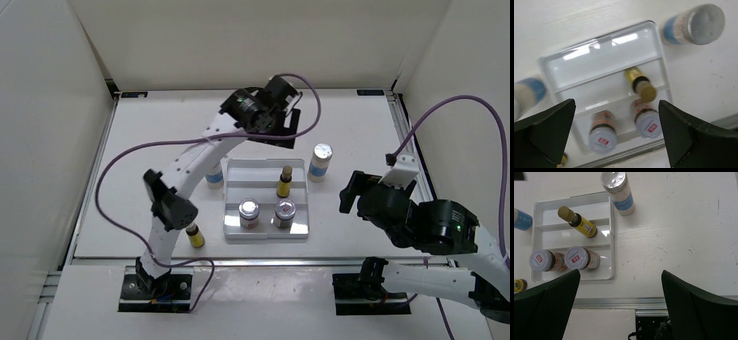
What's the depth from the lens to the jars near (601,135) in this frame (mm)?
308 mm.
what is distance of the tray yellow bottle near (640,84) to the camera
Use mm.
250 mm.
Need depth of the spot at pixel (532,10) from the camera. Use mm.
325 mm.
